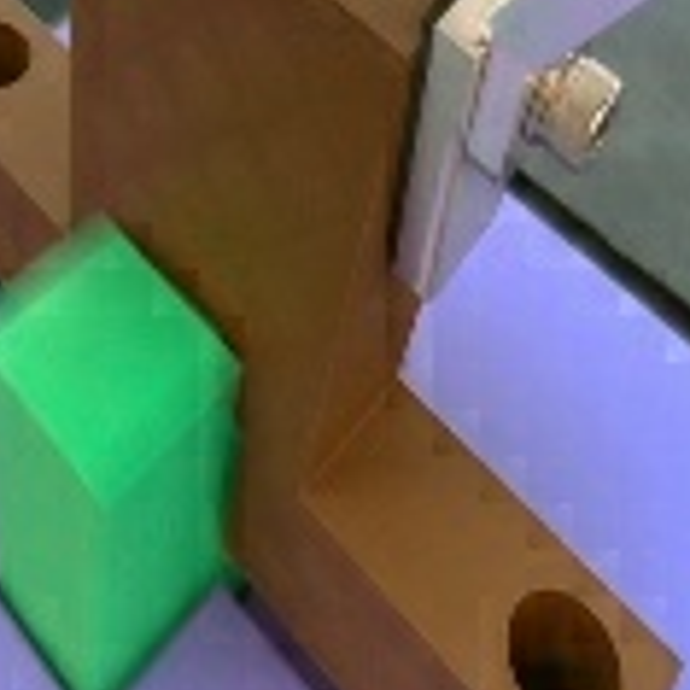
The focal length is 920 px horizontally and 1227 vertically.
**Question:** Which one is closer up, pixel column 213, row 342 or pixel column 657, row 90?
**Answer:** pixel column 213, row 342

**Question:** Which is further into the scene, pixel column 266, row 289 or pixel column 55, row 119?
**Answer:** pixel column 55, row 119

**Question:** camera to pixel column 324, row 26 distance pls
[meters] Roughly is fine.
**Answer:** 0.11

